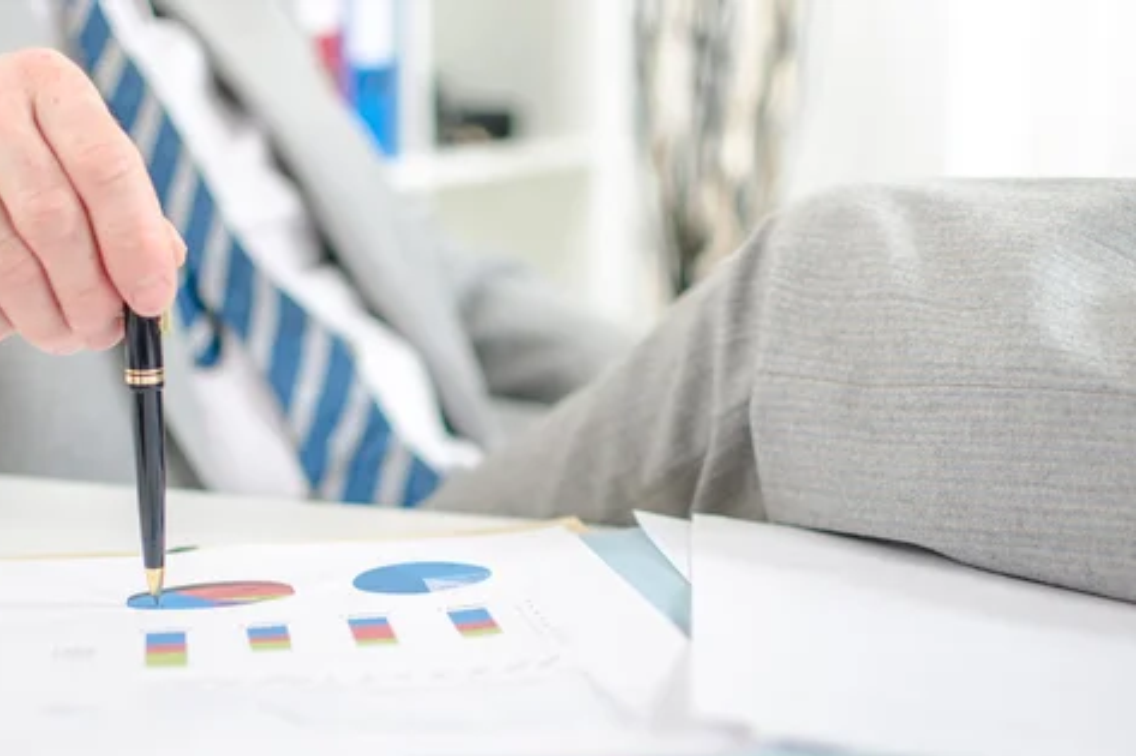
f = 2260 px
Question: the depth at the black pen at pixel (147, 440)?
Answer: 638 millimeters.

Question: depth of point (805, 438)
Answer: 678 millimeters.

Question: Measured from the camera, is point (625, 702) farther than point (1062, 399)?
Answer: Nope.

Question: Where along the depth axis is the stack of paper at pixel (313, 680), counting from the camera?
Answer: 552 millimeters.

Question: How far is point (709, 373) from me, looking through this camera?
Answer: 742 millimeters.

